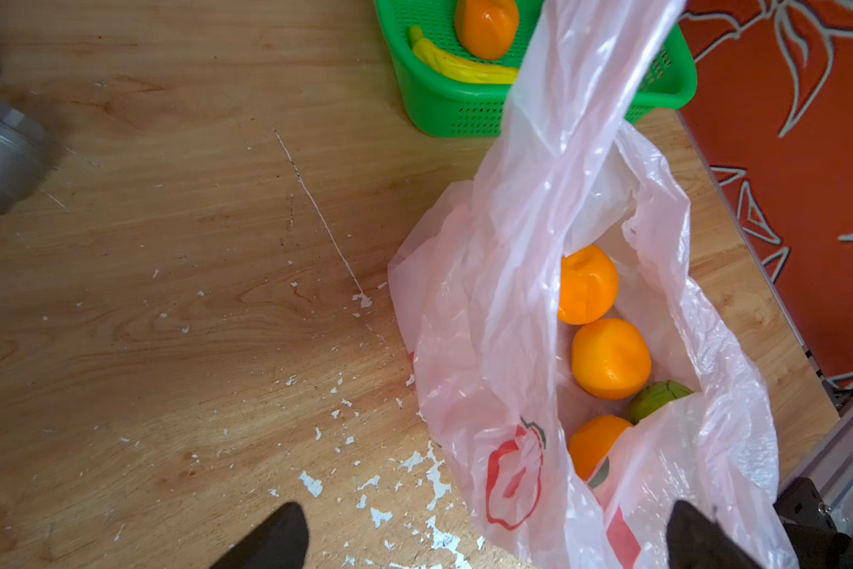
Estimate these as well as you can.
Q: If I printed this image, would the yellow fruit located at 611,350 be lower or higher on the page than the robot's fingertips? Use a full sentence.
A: In the image, the yellow fruit located at 611,350 appears higher than the robot's fingertips.
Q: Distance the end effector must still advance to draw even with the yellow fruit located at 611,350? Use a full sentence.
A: Only counting the approach direction, the yellow fruit located at 611,350 is forward of the fingertip plane by 22.5 centimeters.
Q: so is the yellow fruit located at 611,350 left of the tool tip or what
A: no
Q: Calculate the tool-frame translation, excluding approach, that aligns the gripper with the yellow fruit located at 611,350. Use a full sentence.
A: To center the yellow fruit located at 611,350 on the tool axis, the gripper moves 12.1 centimeters right and 9.2 centimeters down.
